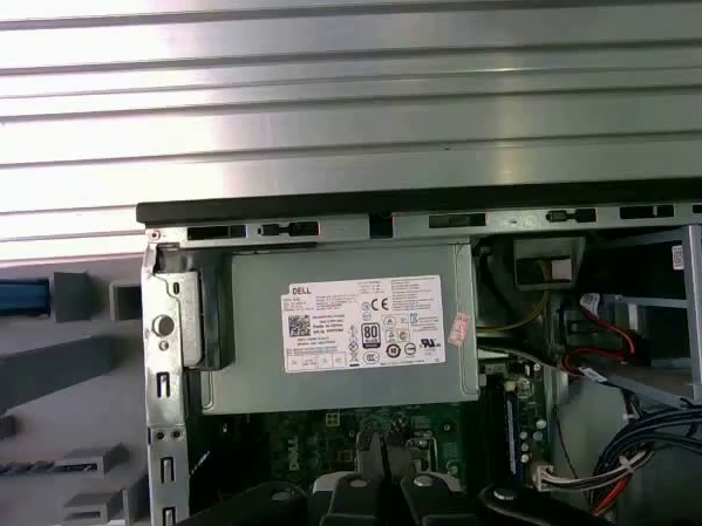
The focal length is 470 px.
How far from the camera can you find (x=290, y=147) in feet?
1.26

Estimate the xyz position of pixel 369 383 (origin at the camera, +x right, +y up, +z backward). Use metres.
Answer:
(0.009, -0.058, -0.222)

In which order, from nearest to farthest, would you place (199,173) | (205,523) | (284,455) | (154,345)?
1. (205,523)
2. (154,345)
3. (284,455)
4. (199,173)

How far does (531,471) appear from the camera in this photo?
342 millimetres

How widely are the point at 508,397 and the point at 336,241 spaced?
0.21m

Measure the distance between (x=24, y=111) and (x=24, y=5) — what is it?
3.50 inches

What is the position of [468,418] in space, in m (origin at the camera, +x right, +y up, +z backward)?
(0.091, -0.122, -0.358)

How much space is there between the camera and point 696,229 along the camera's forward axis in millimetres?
220

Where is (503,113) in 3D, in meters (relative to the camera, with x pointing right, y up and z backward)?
(0.128, 0.126, -0.388)

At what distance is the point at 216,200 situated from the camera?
211 millimetres

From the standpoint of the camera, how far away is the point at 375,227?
0.705ft

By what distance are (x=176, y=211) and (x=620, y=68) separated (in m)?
0.38

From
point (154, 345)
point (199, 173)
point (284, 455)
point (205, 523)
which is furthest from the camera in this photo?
point (199, 173)

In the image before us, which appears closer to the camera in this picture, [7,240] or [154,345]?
[154,345]

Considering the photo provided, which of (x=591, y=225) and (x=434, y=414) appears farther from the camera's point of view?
(x=434, y=414)

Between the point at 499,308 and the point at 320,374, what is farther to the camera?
the point at 499,308

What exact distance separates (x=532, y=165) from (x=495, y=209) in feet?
0.65

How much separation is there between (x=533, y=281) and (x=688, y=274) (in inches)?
2.94

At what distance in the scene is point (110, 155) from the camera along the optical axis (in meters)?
0.38

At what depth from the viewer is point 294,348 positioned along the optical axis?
0.22 meters

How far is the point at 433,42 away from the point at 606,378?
0.959 feet

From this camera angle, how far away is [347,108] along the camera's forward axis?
0.39 meters

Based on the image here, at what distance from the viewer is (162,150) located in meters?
0.38
